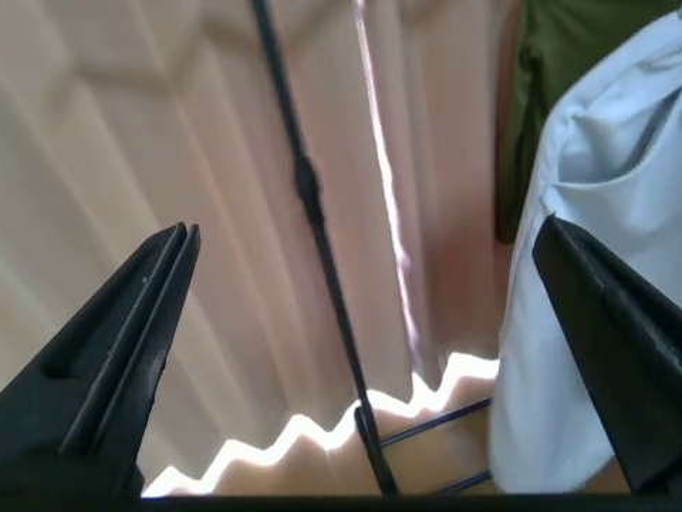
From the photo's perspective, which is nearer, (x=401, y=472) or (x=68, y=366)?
(x=68, y=366)

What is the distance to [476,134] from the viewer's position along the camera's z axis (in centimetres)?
82.5

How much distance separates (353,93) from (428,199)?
28.8cm

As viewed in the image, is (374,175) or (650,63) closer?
(650,63)

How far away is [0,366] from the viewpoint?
0.828 meters

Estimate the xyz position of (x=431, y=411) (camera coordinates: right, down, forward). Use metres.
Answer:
(0.227, 0.395, 1.189)

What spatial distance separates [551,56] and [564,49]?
0.023m

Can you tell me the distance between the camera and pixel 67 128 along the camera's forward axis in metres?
0.626

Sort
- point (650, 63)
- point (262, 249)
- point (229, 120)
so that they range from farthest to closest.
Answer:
point (262, 249)
point (229, 120)
point (650, 63)

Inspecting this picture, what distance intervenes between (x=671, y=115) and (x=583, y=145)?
0.182 feet

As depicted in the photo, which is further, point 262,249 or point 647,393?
point 262,249

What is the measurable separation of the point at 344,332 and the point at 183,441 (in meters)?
0.592

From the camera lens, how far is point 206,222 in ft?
2.648

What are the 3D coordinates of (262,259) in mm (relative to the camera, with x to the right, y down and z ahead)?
(-150, 7, 878)

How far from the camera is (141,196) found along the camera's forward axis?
0.688 m

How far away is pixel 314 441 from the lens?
1193 millimetres

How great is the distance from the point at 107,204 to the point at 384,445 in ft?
2.744

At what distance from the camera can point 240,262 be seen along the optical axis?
89.9 centimetres

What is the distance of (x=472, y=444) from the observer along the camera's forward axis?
112.1 centimetres

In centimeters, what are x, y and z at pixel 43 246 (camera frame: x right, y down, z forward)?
(-46.7, -1.4, 71.6)

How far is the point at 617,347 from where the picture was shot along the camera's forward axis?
0.119 meters

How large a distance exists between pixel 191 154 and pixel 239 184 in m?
0.089

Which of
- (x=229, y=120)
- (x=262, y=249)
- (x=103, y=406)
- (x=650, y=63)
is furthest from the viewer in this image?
(x=262, y=249)
